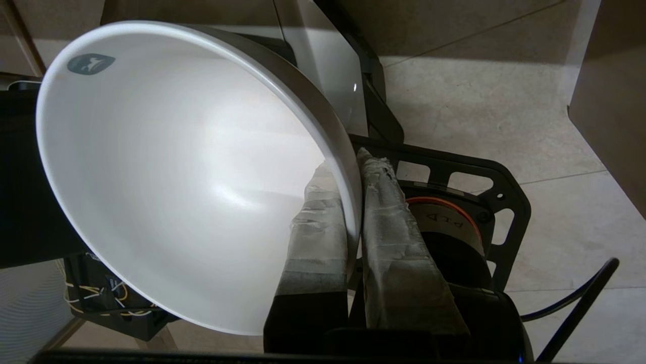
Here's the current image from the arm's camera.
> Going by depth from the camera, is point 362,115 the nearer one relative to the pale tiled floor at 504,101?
yes
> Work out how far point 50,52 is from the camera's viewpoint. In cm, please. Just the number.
88.4
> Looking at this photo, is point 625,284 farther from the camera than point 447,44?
yes
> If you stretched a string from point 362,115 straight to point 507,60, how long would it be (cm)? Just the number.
31.1
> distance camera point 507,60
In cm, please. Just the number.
57.7
